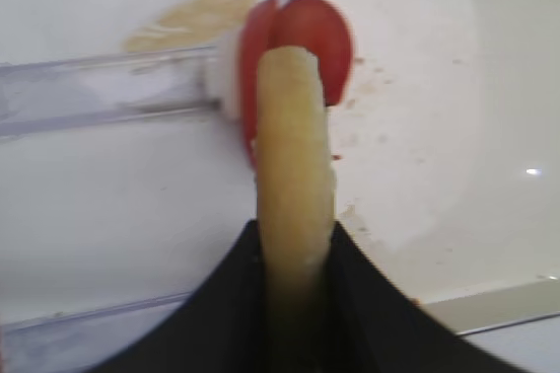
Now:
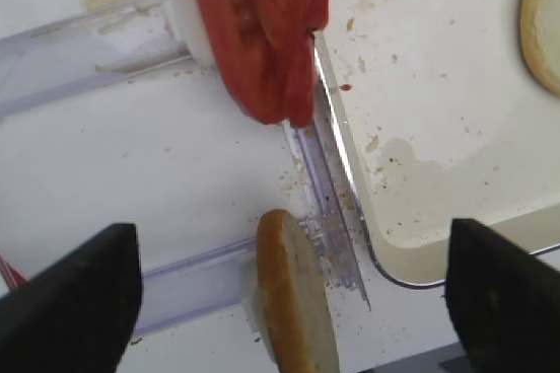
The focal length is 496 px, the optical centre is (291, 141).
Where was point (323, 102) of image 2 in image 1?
hidden
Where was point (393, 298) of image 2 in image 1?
hidden
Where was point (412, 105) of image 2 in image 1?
[393, 182]
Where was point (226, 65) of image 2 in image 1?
[252, 121]
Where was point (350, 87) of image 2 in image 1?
[340, 158]
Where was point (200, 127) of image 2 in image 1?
[203, 171]
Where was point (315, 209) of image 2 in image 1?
hidden
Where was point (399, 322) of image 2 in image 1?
out of view
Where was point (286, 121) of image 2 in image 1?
hidden
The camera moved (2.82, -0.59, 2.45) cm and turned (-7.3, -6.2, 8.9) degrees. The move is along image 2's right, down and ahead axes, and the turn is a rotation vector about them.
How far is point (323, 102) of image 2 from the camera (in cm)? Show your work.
In image 1: hidden, so can't triangulate
Estimated depth ≈ 25.0 cm
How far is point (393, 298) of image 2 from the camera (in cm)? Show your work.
In image 1: hidden, so can't triangulate
Estimated depth ≈ 28.8 cm
